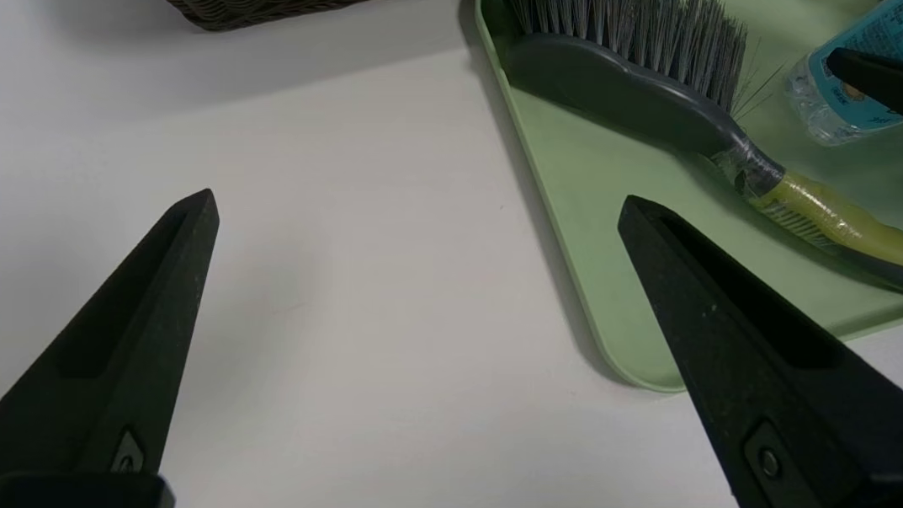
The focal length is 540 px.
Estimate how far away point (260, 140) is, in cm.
31.5
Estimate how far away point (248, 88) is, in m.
0.325
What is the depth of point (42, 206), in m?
0.300
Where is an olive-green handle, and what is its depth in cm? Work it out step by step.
Pixel: (803, 205)
Edge pixels: (831, 249), (854, 204)
Size in the image = sqrt((854 - 831)**2 + (249 - 204)**2) = 51 px
True size ~ 2.6 cm
Depth = focal length * true size / size in the image = 540 * 2.6 / 51 = 27.5 cm
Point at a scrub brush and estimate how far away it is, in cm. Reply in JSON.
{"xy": [627, 50], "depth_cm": 28.5}
